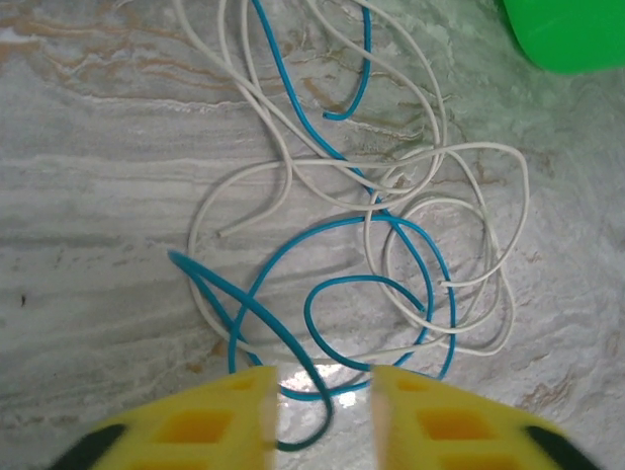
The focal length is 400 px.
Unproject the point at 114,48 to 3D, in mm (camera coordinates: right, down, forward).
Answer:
(-51, -48, 102)

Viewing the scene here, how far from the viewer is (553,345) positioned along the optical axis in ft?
0.624

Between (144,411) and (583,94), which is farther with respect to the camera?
(583,94)

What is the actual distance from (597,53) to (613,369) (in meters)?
0.169

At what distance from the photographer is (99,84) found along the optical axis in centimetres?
10.0

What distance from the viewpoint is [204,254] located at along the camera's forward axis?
0.111 meters

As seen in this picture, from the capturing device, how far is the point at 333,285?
13.0cm

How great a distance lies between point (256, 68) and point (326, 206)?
0.047 metres

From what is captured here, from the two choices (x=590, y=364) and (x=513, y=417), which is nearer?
(x=513, y=417)

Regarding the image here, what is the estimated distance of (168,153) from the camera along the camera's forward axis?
0.107m

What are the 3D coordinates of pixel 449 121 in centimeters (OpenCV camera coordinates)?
(5.6, -4.6, 16.0)

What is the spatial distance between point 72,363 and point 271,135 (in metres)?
0.081

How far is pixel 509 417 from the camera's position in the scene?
0.064 meters

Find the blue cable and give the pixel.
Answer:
(338, 223)

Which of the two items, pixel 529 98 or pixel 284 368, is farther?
pixel 529 98

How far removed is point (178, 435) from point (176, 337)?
3.8 cm

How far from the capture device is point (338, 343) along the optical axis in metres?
0.131

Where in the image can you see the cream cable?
(465, 148)

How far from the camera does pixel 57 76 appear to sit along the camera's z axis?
95mm
